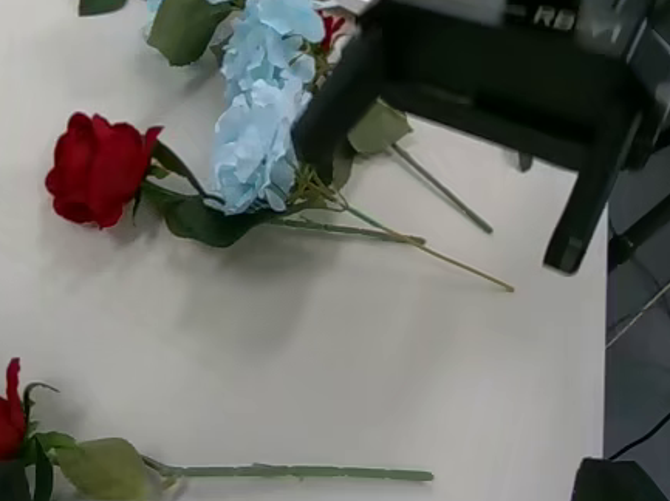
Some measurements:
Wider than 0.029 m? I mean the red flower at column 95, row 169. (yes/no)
Yes
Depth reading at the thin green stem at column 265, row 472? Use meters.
0.37 m
